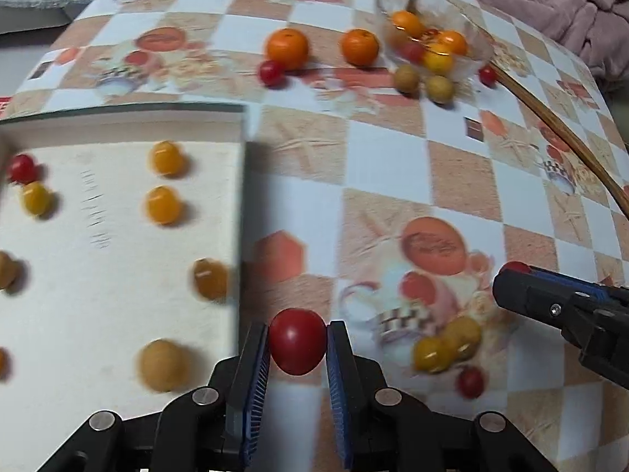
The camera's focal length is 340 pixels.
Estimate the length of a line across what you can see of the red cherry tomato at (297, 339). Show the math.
Physical size: about 2.4 cm
Endpoints: (297, 308), (297, 375)
Size in the image = 375 - 308 = 67 px
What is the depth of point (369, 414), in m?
0.071
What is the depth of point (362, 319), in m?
0.194
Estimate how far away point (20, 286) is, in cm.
16.4
